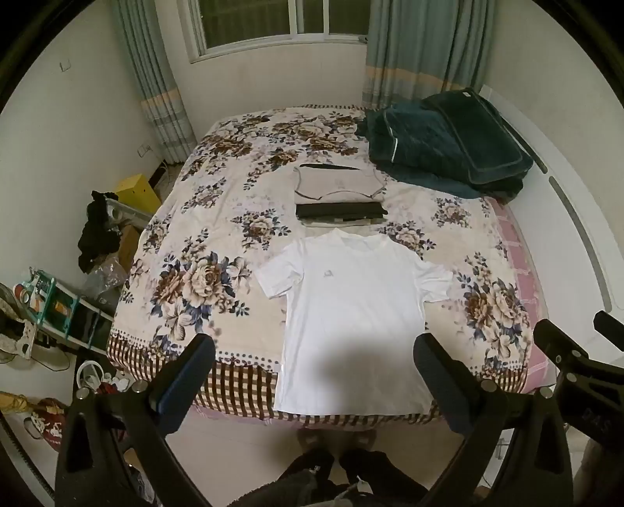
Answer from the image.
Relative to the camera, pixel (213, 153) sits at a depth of 45.4 inches.
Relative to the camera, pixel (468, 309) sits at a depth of 27.8 inches.
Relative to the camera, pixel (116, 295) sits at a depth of 42.6 inches.
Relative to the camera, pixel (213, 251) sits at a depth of 33.1 inches.
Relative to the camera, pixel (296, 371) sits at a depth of 24.7 inches.
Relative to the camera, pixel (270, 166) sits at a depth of 41.6 inches.
